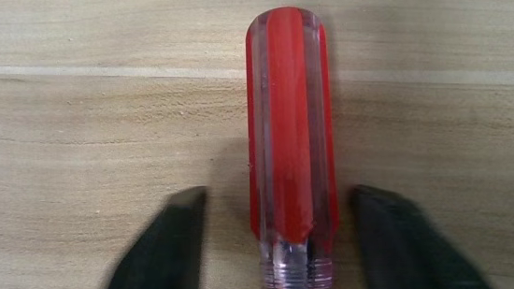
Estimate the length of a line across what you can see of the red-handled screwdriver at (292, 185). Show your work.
Actual size ≈ 2.3 cm
Edge pixels: (249, 188), (335, 184)
Size in the image = √((335 - 249)² + (188 - 184)²) = 86 px
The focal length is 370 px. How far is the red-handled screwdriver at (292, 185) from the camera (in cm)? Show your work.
Depth = focal length · actual size / size in the image = 370 · 2.3 / 86 = 9.9 cm
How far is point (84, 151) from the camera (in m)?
0.124
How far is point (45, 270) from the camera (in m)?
0.117
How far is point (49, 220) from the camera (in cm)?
12.0
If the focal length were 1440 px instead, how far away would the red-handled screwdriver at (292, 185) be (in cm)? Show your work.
Depth = focal length · actual size / size in the image = 1440 · 2.3 / 86 = 38.5 cm
